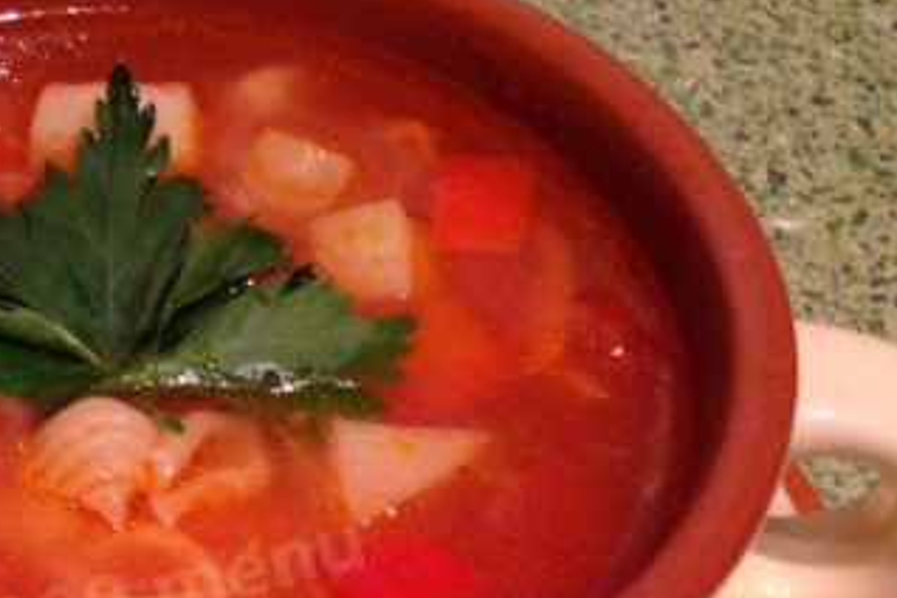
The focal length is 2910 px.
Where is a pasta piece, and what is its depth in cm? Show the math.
Location: (145, 461)
Edges: (29, 455), (269, 464)
Apparent span = sqrt((269 - 29)^2 + (464 - 455)^2) = 240 px
True span: about 2.3 cm
Depth = focal length * true span / apparent span = 2910 * 2.3 / 240 = 27.9 cm
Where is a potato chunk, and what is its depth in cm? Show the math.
Location: (83, 114)
Edges: (35, 122), (198, 122)
Apparent span = 198 - 35 = 163 px
True span: about 1.8 cm
Depth = focal length * true span / apparent span = 2910 * 1.8 / 163 = 32.1 cm
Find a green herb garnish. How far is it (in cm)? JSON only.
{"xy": [111, 286], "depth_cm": 29.9}
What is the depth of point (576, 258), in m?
0.306
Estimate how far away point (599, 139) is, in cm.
30.5
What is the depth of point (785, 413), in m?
0.269
